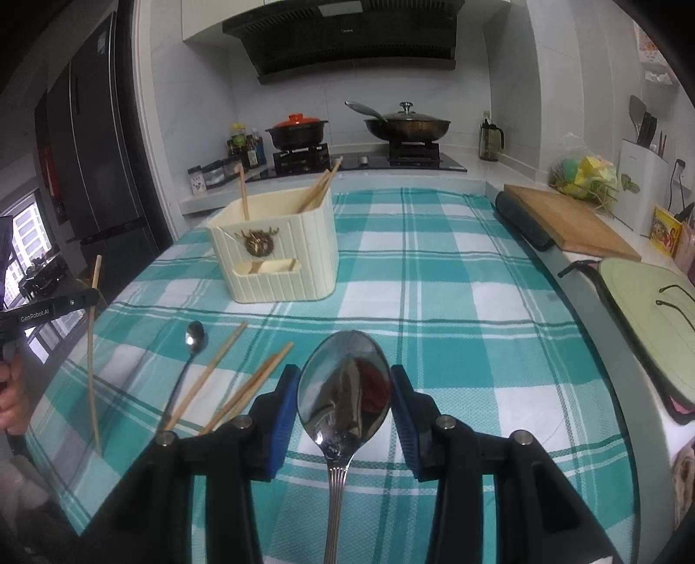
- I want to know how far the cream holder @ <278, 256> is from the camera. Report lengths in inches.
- 12.3in
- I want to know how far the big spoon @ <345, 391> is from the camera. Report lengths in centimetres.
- 11.0cm
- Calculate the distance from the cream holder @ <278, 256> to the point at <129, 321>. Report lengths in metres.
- 0.319m
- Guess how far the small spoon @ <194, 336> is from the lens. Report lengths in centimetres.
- 29.7cm
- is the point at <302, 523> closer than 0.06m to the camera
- no
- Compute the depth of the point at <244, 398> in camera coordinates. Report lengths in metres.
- 0.237m
